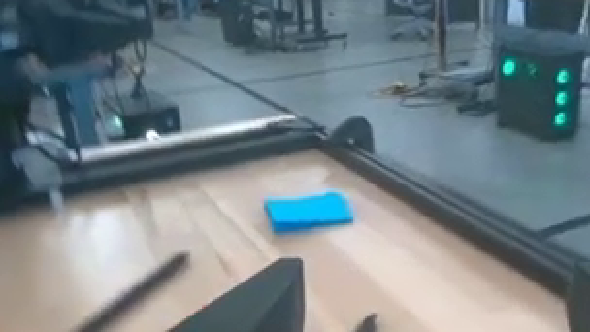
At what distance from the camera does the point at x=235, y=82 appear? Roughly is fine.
174in

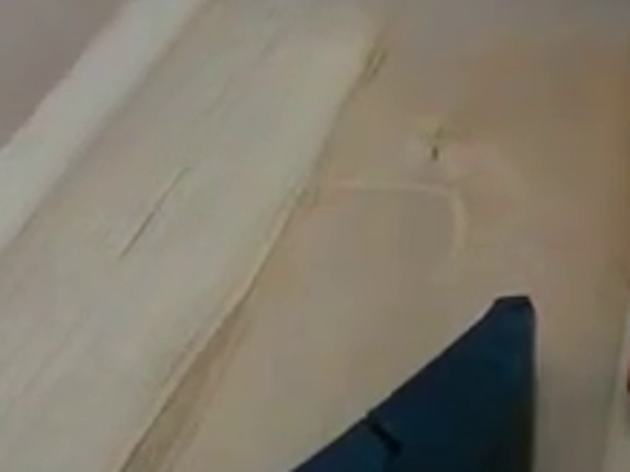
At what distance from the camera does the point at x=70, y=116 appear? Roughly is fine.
6in

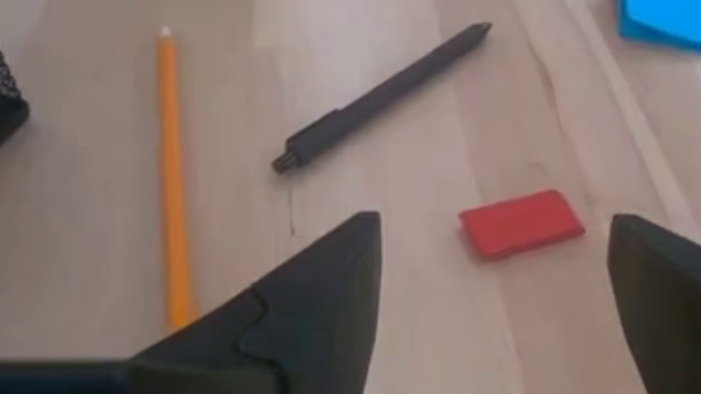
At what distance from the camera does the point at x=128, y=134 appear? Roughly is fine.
10in

